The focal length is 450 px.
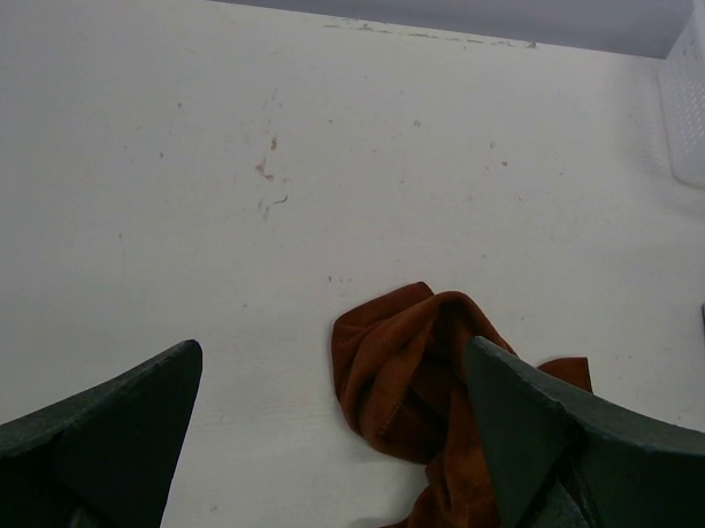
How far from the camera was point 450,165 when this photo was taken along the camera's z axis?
19.18 inches

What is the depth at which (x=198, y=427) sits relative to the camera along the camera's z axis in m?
0.34

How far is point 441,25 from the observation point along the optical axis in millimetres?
592

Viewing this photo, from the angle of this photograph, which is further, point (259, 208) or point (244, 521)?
point (259, 208)

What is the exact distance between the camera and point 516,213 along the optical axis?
18.82 inches

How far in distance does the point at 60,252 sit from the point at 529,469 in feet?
1.30

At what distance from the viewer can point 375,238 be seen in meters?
0.43

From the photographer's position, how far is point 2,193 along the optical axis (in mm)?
382

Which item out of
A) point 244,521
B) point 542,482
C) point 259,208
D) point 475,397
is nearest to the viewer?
point 542,482

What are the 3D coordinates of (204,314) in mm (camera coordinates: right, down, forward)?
(-123, 42, 372)

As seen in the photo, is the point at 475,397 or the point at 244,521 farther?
the point at 244,521

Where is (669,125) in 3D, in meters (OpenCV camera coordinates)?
(0.408, -0.177, 0.567)

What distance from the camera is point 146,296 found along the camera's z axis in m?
0.37

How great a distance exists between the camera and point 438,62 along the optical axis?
55.2cm

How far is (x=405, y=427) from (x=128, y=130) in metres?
0.37

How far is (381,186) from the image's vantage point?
45.8cm

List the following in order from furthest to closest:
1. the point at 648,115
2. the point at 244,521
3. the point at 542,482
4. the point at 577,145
the point at 648,115
the point at 577,145
the point at 244,521
the point at 542,482

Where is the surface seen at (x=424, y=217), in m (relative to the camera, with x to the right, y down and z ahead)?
(0.073, -0.046, 0.453)

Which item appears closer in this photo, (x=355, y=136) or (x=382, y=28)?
(x=355, y=136)

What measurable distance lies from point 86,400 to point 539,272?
0.44 meters

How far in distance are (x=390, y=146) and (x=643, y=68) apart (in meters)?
0.43

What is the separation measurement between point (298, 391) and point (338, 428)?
0.04 meters

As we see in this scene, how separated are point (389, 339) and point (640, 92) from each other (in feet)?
1.76
